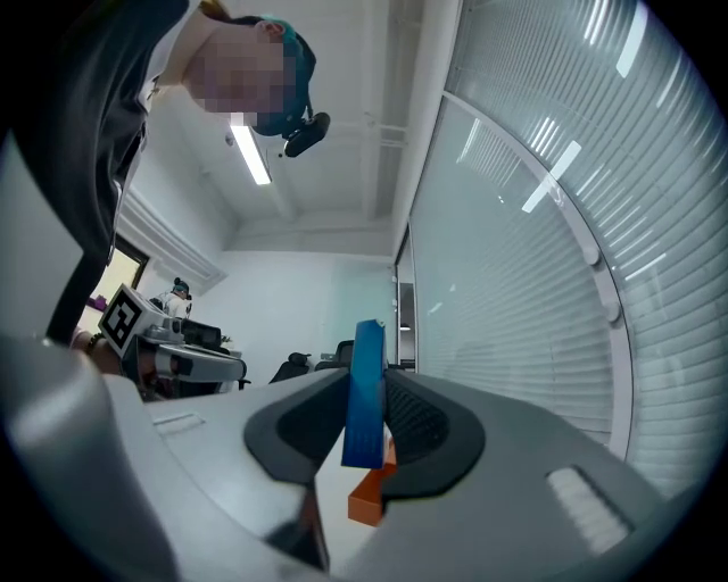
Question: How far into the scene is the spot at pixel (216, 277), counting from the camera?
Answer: Looks like 2.513 metres.

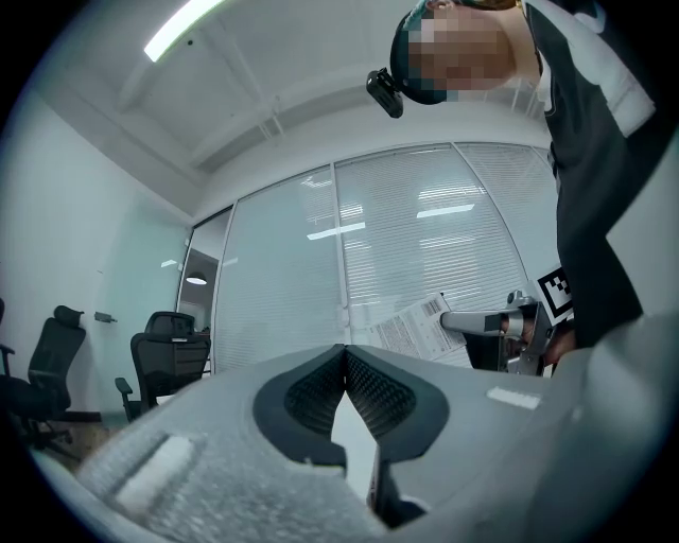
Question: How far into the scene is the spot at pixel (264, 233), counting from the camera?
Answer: Looks like 1.226 metres.

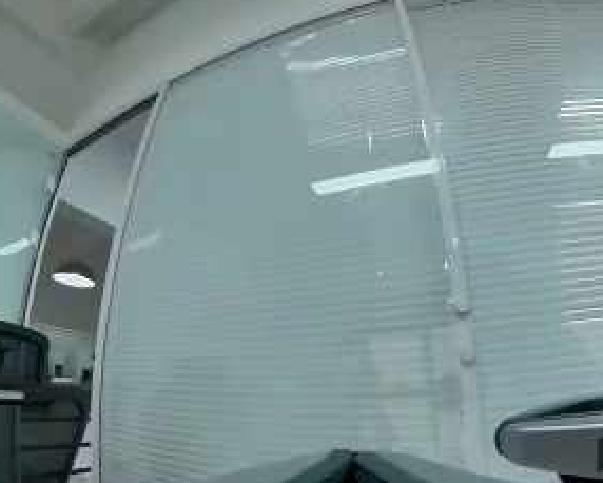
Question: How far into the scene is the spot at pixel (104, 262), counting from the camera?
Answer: Looks like 2.694 metres.

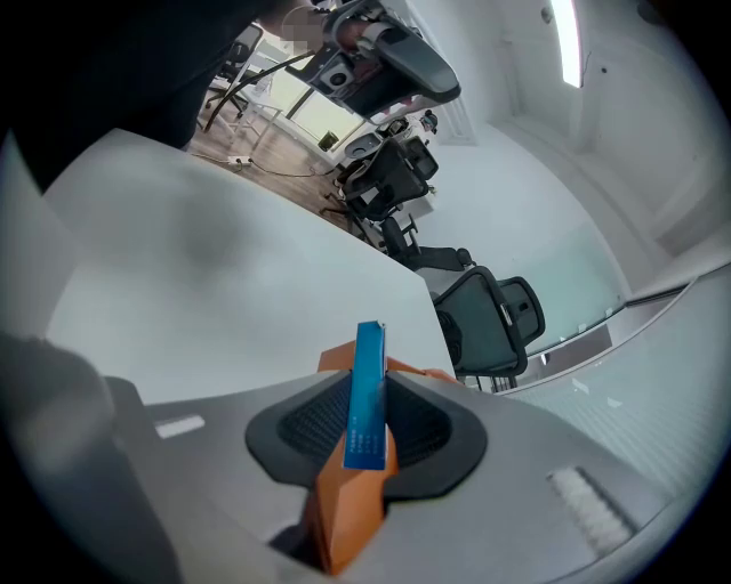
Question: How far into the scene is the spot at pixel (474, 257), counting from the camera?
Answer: Looks like 1.804 metres.

